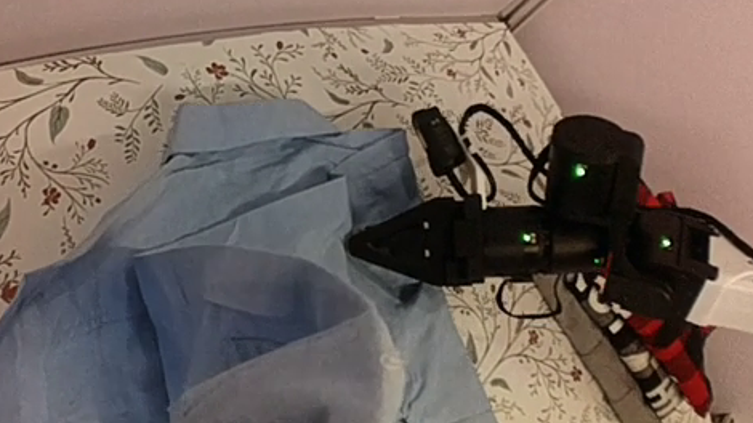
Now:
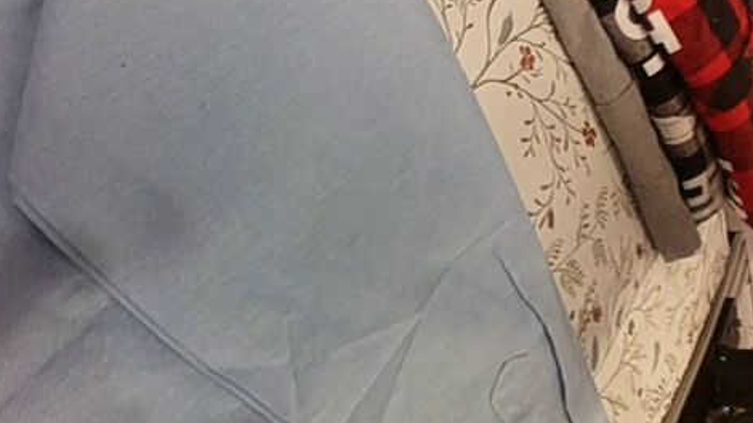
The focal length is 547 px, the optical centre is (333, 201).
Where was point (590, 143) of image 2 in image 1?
[577, 379]
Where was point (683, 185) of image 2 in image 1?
[646, 395]
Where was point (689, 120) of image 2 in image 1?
[644, 355]
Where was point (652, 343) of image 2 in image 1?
out of view
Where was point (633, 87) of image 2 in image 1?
[604, 341]
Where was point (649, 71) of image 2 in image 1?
[613, 330]
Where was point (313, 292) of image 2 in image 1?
out of view
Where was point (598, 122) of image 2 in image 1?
[583, 365]
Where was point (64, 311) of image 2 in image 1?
out of view
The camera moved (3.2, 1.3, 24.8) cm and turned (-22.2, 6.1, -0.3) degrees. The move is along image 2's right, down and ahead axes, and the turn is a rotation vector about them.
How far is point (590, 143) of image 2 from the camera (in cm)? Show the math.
Same point in image 1: (577, 379)
Lens distortion: too large to triangulate
Estimated depth ~ 33.0 cm
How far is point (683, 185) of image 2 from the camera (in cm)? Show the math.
Same point in image 1: (646, 395)
Lens distortion: too large to triangulate
Estimated depth ~ 35.1 cm
